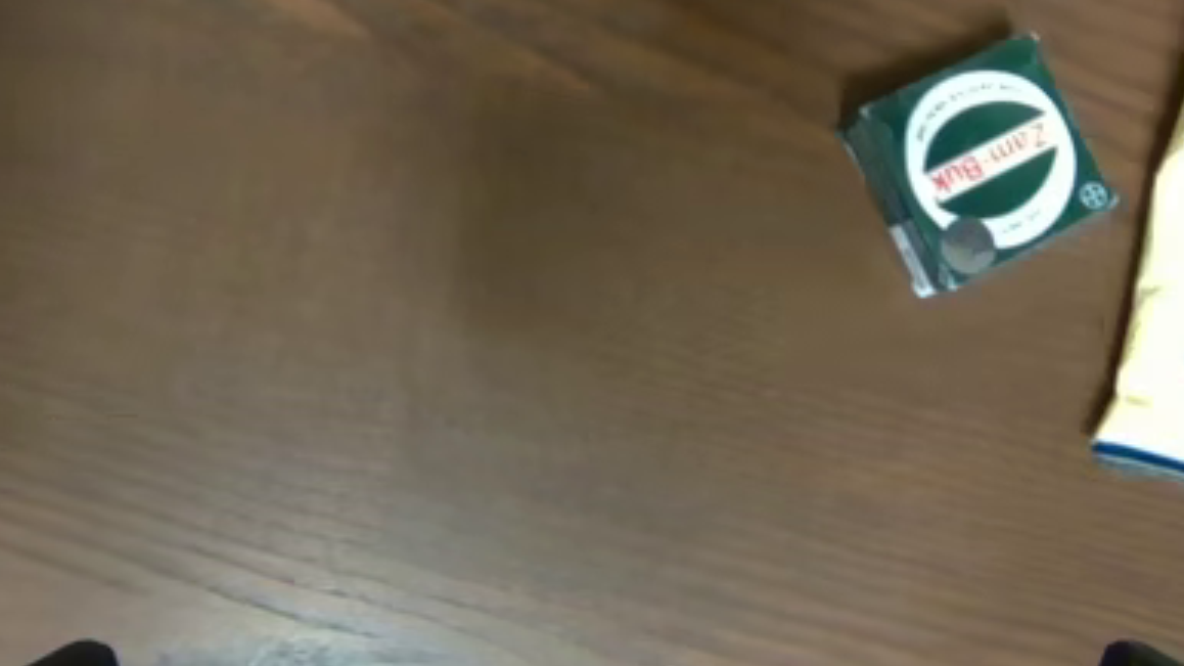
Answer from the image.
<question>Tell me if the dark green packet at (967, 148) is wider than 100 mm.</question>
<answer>no</answer>
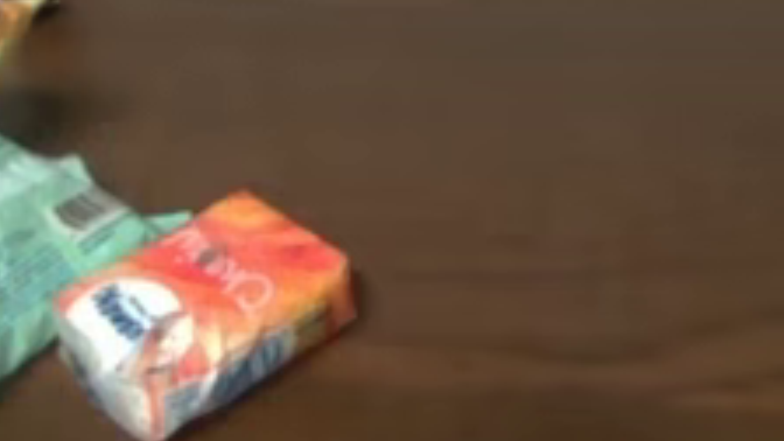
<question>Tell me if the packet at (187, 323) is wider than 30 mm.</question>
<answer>yes</answer>
